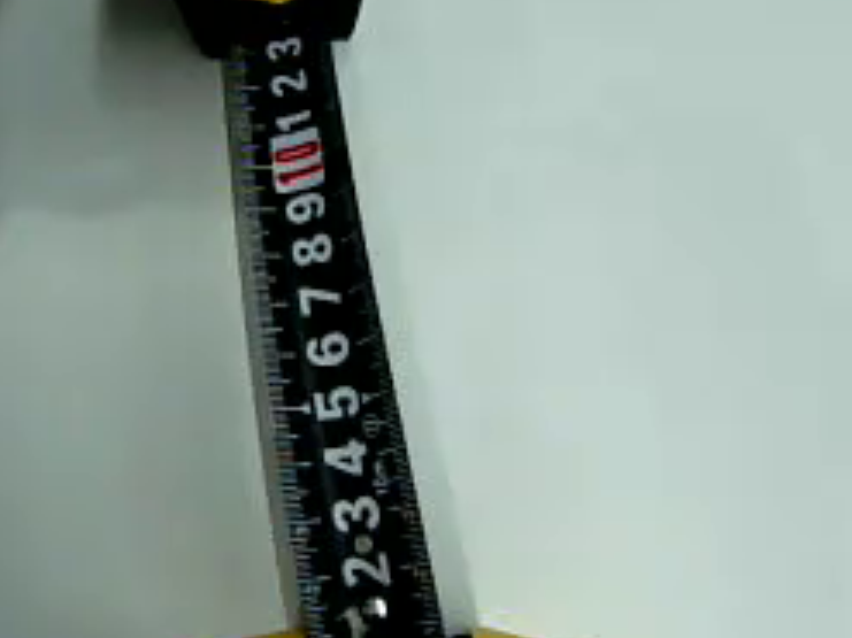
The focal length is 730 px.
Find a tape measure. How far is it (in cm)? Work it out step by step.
Pixel: (329, 425)
Edge pixels: (256, 383), (388, 357)
Apparent size = sqrt((388 - 256)^2 + (383 - 357)^2) = 135 px
Real size ≈ 2.3 cm
Depth = focal length * real size / apparent size = 730 * 2.3 / 135 = 12.4 cm
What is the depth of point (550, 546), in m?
0.131
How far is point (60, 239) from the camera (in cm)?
15.0
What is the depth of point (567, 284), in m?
0.148
